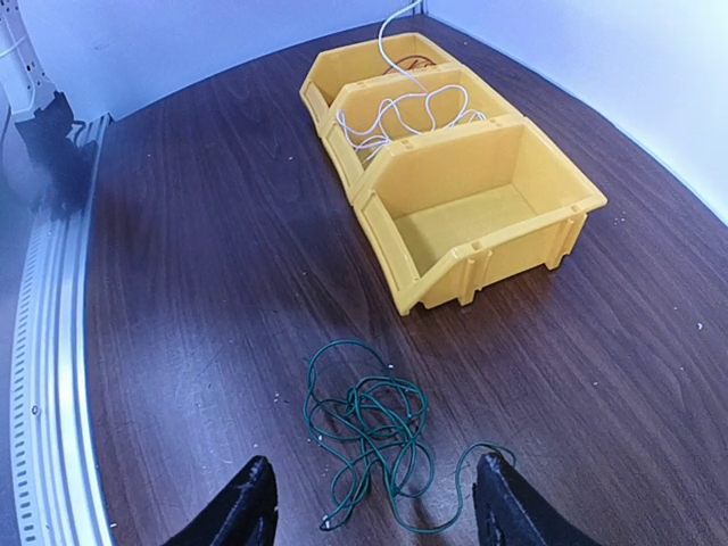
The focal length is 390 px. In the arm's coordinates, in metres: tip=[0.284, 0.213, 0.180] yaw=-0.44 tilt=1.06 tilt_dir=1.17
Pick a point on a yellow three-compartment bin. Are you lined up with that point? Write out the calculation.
Yellow three-compartment bin: pixel (466, 205)
Where the gripper would land if lowered vertically: (394, 502)
Offset right in the image ≈ 0.084 m
Offset up in the image ≈ 0.258 m
Image right, in the arm's axes = (cos(yaw), sin(yaw)) = (cos(-0.44), sin(-0.44)) = (0.905, -0.426)
Image up, in the arm's axes = (-sin(yaw), cos(yaw)) = (0.426, 0.905)
Move = offset right × image right + offset up × image up = 0.084 × (0.905, -0.426) + 0.258 × (0.426, 0.905) = (0.186, 0.198) m
Goal = tip + move = (0.284, 0.213) + (0.186, 0.198) = (0.470, 0.411) m
Length of the move = √(0.186² + 0.198²) = 0.272 m
Lined up (within 0.02 m)? 0.272 ≥ 0.02, so no
